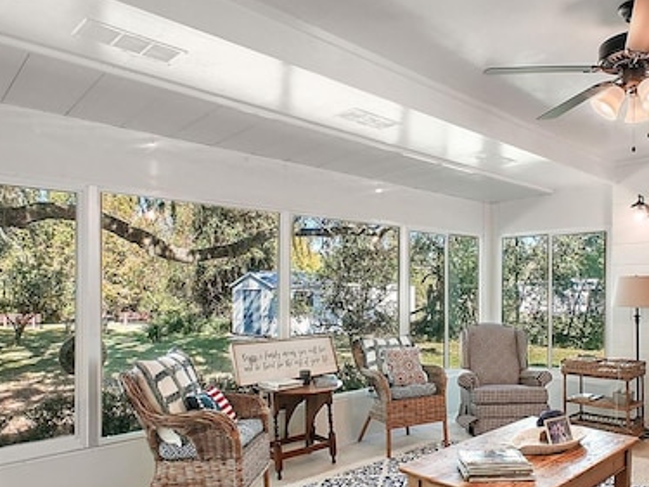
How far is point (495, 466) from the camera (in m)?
2.383
